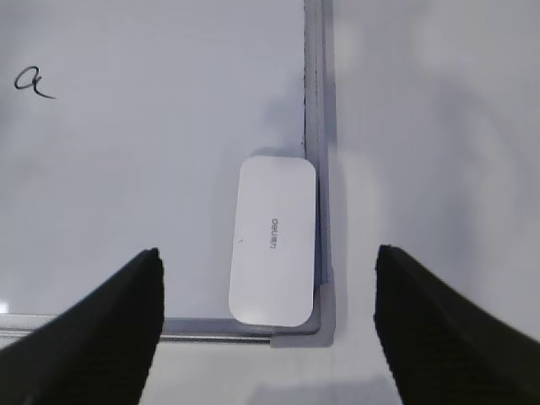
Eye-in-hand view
### Please identify which of the spot at (409, 367) and the spot at (426, 231) is nearest the camera. Answer in a sentence.
Of the spot at (409, 367) and the spot at (426, 231), nearest the camera position is the spot at (409, 367).

### How far off is the white rounded-rectangular plastic eraser located at (272, 240) from whoever took this picture? Answer in a sentence.
The camera is separated from the white rounded-rectangular plastic eraser located at (272, 240) by 12.2 in.

### Give the 3D distance separating the spot at (82, 353) and the white rounded-rectangular plastic eraser located at (272, 240). Answer in a sentence.
The actual distance between the spot at (82, 353) and the white rounded-rectangular plastic eraser located at (272, 240) is close to 9.5 in.

### Distance between the spot at (368, 171) and the spot at (510, 211) please
Answer in a sentence.
The Euclidean distance from the spot at (368, 171) to the spot at (510, 211) measures 4.9 in.

### Distance of the spot at (510, 211) from camera < 6 in? Yes or no?
No

### whats closer to the camera the spot at (512, 23) or the spot at (82, 353)
Answer in a sentence.
Checking the spot at (512, 23) against the spot at (82, 353), the one with less depth is the spot at (82, 353).

### Give an estimate of the distance between the spot at (409, 367) and the spot at (512, 23). Answer in a sentence.
The spot at (409, 367) and the spot at (512, 23) sit about 17.0 in from each other.

### Tell me the distance from the viewpoint to the spot at (339, 127). Use a full sentence.
The distance between the camera and the spot at (339, 127) comes out to 15.0 in.

